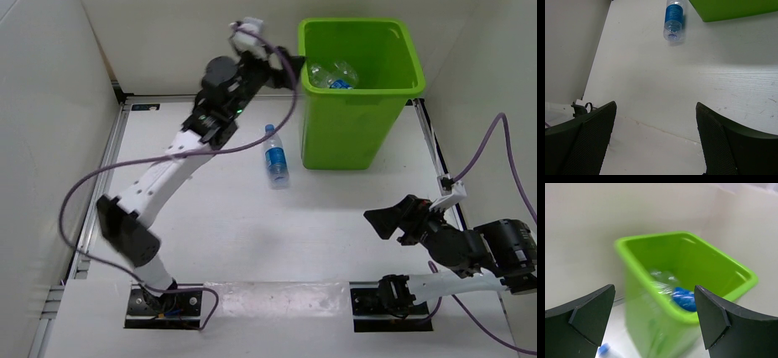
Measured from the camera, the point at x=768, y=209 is fifty-three centimetres away.
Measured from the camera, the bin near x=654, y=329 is thirty-three centimetres away.
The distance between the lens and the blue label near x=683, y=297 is thirty-five centimetres.
